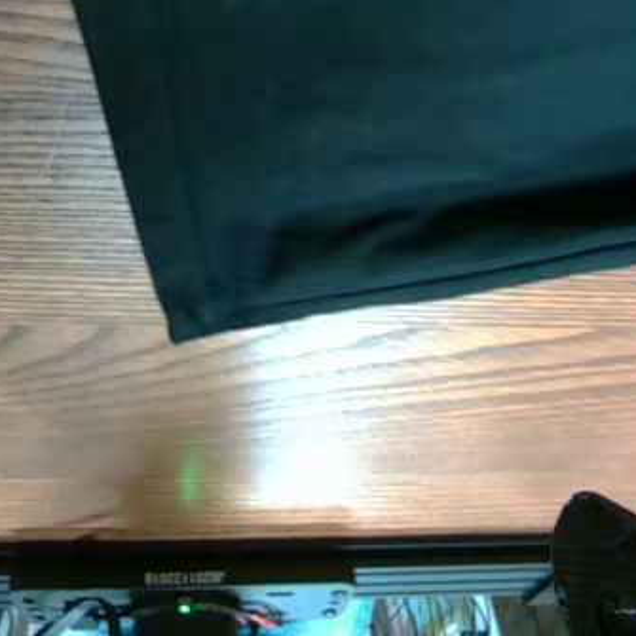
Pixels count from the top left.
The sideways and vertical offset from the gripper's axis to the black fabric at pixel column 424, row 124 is 0.04 m to the right and 0.04 m up.
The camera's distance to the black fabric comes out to 0.16 m.
